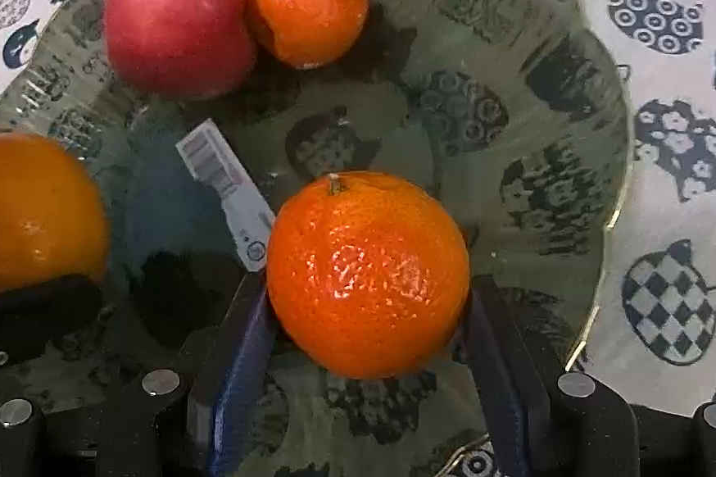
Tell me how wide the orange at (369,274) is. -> 43 millimetres
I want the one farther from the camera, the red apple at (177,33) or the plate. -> The plate
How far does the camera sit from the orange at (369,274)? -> 96 millimetres
